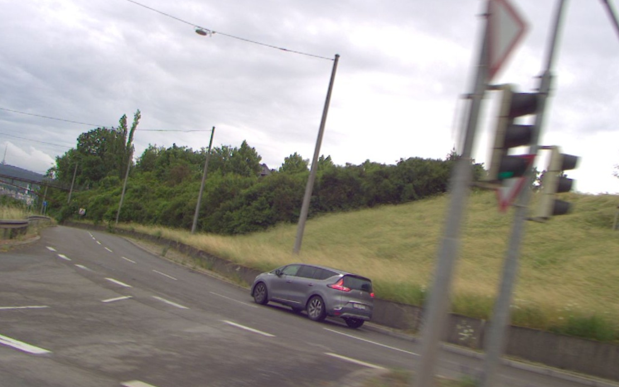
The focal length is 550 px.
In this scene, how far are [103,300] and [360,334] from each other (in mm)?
6895

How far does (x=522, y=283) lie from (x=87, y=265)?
49.6 feet

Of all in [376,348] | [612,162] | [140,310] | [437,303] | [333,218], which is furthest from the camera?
[333,218]

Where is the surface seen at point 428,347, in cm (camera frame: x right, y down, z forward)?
(105, 129, 472)

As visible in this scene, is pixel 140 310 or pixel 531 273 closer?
pixel 140 310

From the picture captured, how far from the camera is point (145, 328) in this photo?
8778mm

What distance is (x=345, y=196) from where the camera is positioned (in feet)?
150

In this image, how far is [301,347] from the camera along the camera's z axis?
30.4 feet

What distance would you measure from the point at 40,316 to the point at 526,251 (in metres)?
19.7

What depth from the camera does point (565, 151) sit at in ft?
21.3

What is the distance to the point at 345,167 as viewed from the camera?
47725 millimetres

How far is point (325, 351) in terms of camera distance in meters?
9.36

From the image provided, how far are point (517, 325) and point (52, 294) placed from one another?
11891 millimetres

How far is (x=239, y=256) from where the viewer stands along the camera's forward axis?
28.8 m

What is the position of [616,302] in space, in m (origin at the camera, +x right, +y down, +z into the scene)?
(9.32, 3.18, 16.46)

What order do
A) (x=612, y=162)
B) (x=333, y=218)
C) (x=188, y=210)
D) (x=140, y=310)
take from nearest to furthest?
1. (x=140, y=310)
2. (x=612, y=162)
3. (x=333, y=218)
4. (x=188, y=210)

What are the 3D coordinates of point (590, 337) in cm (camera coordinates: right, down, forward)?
(712, 350, 1366)

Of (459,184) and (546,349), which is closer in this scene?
(459,184)

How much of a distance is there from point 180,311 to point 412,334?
8.16 m

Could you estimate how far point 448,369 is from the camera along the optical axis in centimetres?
987

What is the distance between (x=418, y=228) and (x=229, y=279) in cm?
1060

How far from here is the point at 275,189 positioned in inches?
1882
